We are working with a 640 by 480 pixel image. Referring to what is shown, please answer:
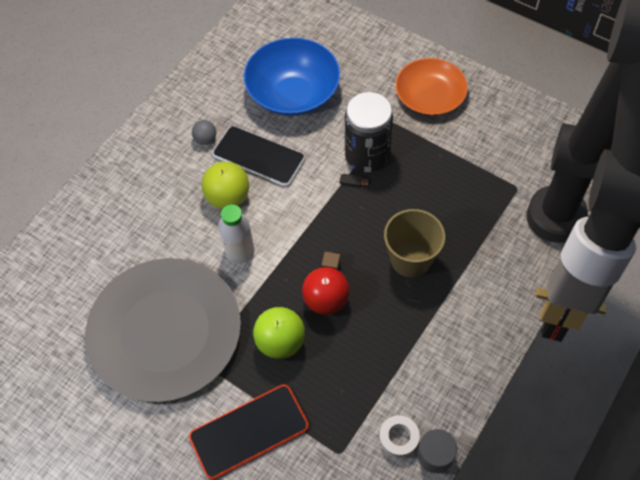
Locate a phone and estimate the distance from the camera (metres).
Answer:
[248, 431], 1.195 metres

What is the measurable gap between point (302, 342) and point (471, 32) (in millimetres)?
1459

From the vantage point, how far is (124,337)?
4.183 feet

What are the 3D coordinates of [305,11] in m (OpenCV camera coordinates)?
(-0.028, -0.438, 1.599)

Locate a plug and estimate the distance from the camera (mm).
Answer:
(353,180), 1399 mm

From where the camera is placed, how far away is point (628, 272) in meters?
2.01

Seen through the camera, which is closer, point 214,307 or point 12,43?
point 214,307

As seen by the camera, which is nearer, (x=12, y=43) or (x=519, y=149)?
(x=519, y=149)

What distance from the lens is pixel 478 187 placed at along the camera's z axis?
54.93 inches

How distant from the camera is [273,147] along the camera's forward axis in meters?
1.44

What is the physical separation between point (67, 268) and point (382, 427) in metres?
0.56

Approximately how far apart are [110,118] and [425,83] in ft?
3.58

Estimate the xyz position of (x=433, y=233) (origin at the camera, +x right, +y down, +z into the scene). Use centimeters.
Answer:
(17.6, -1.0, 129.7)

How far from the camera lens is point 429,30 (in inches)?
94.70

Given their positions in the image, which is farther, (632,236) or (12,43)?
(12,43)

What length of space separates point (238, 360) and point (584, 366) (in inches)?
38.41

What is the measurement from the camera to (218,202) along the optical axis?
52.87 inches

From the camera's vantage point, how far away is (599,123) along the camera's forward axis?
1.03m

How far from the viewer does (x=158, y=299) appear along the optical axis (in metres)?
1.30
